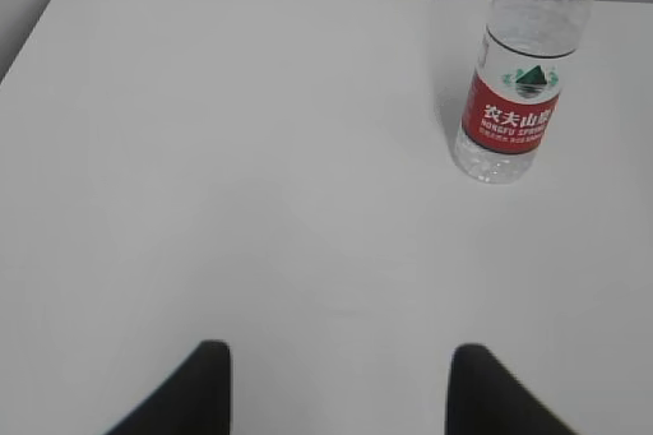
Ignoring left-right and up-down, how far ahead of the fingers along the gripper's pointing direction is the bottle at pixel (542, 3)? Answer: 31.5 cm.
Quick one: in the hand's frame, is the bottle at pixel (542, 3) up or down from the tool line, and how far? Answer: 5.3 cm up.
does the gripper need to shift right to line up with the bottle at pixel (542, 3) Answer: Yes.
